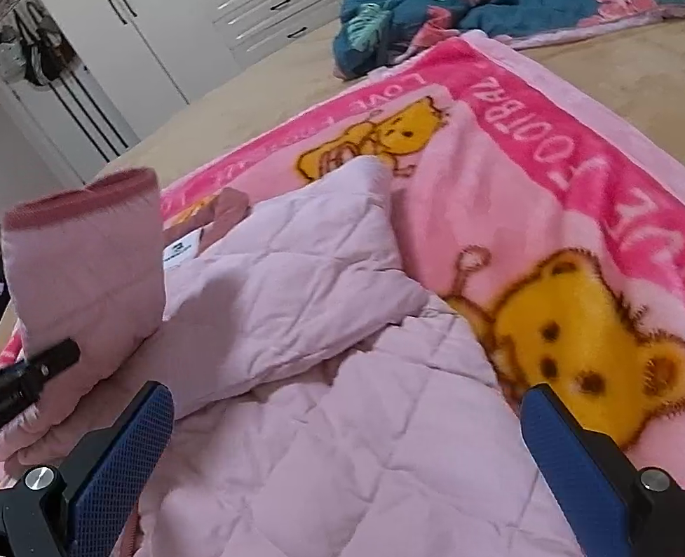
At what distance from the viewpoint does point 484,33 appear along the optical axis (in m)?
0.62

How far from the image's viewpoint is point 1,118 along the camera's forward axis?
8.025ft

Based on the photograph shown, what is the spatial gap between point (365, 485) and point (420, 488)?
3.1cm

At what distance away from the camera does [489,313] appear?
273mm

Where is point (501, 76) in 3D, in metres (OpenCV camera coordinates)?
(0.216, -0.273, 0.510)

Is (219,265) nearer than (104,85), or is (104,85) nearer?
(219,265)

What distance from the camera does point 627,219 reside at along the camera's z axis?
0.26 meters

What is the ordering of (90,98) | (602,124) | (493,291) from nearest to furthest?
1. (493,291)
2. (602,124)
3. (90,98)

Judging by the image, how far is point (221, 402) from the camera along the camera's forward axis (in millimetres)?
305

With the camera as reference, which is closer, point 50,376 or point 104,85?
point 50,376

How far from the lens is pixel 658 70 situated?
38.5 cm

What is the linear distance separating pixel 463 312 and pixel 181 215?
54.5 cm

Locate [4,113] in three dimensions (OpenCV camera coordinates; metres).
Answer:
(-2.746, -1.312, 2.486)

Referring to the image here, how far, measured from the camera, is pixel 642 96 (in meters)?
0.37

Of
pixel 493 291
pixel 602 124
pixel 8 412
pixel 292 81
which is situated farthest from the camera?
pixel 292 81

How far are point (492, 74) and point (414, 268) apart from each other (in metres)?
0.37

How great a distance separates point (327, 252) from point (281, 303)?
52 millimetres

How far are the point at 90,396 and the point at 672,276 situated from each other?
1.435ft

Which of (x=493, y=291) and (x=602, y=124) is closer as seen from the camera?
(x=493, y=291)

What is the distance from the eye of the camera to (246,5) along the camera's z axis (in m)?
2.15

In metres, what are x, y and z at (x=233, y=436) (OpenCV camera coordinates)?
(-0.075, 0.109, 0.277)

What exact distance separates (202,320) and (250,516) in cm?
16.3

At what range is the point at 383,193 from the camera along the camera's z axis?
1.202 feet
